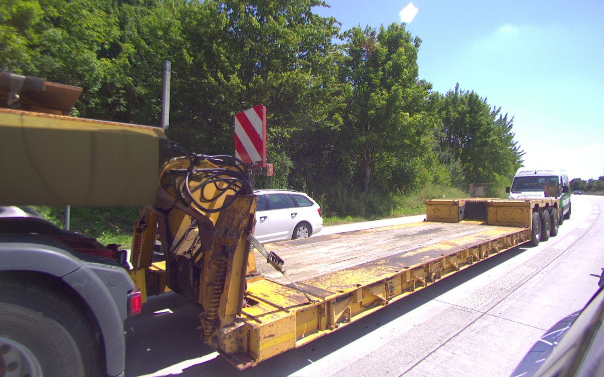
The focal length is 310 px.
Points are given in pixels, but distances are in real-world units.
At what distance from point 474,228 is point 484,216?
218cm

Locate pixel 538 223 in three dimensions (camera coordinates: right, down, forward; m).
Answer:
(6.44, 1.00, 8.37)

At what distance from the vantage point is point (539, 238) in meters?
8.10

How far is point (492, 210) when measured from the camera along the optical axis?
8514 millimetres

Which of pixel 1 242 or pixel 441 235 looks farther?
pixel 441 235

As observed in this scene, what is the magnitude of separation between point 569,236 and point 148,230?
1164 cm

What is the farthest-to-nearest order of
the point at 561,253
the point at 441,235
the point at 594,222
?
the point at 594,222 → the point at 561,253 → the point at 441,235

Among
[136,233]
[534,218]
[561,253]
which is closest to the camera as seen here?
[136,233]

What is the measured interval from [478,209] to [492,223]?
784mm

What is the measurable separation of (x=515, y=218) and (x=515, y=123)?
118 feet

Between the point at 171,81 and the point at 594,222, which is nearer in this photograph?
the point at 171,81

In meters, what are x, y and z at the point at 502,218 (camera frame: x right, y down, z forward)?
(5.46, 0.85, 8.32)

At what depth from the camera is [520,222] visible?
26.5ft

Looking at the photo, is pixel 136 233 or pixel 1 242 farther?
pixel 136 233

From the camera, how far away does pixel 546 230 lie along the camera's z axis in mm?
8965

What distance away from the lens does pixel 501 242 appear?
6.24 m

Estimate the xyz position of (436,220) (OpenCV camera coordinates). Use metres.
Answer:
(4.14, 1.03, 9.31)

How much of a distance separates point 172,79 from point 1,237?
1.93m

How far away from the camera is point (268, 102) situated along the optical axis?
2348 millimetres

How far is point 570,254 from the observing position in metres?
7.05

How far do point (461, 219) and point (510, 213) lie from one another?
4.14ft

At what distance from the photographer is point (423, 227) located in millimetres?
7516

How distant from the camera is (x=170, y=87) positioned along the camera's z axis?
2413 mm
